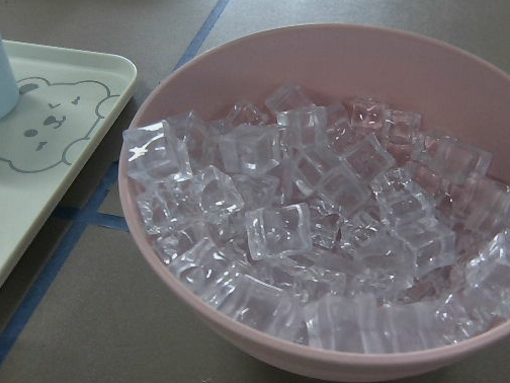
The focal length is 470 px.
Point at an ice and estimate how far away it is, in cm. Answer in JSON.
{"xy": [278, 230], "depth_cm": 21.4}
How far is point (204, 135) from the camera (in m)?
0.239
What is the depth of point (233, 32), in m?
0.440
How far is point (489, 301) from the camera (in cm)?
18.9
